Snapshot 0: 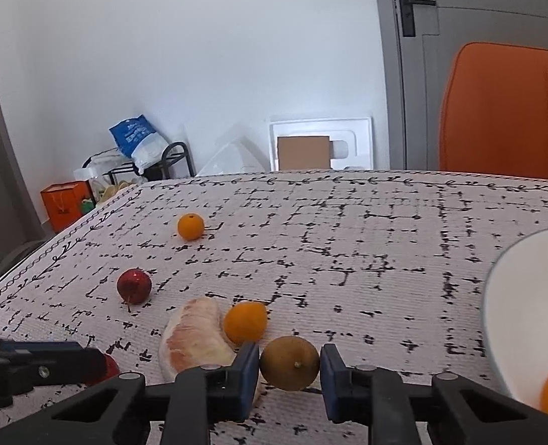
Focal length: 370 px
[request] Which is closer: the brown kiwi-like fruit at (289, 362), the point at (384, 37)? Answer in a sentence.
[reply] That would be the brown kiwi-like fruit at (289, 362).
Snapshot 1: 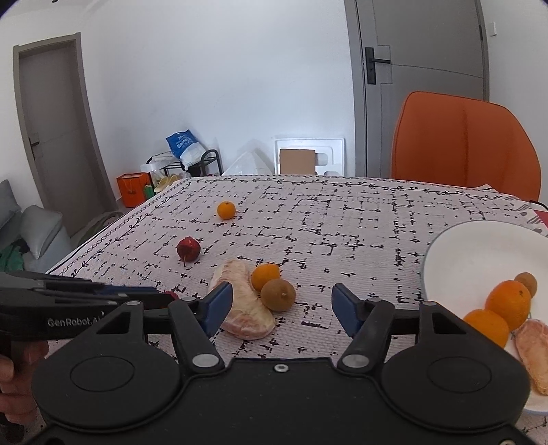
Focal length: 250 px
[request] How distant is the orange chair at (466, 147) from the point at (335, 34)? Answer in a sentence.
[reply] I get 114.7 centimetres.
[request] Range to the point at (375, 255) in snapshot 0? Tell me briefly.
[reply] Roughly 26.3 centimetres.
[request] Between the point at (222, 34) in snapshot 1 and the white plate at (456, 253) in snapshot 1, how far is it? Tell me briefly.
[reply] Roughly 187.6 centimetres in a straight line.
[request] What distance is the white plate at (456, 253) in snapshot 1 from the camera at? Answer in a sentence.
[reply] The camera is 18.8 centimetres from the white plate at (456, 253) in snapshot 1.
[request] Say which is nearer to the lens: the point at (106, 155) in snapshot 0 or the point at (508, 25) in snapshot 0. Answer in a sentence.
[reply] It's the point at (508, 25) in snapshot 0.
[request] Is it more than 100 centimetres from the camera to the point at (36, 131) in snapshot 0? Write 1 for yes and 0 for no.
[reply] 1
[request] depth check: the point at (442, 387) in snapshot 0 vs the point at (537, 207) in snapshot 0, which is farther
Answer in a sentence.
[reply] The point at (537, 207) in snapshot 0 lies farther out.
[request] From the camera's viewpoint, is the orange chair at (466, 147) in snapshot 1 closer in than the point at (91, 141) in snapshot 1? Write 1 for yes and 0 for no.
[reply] 1
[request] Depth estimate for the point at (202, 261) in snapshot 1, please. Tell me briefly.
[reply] Looks like 25.9 centimetres.
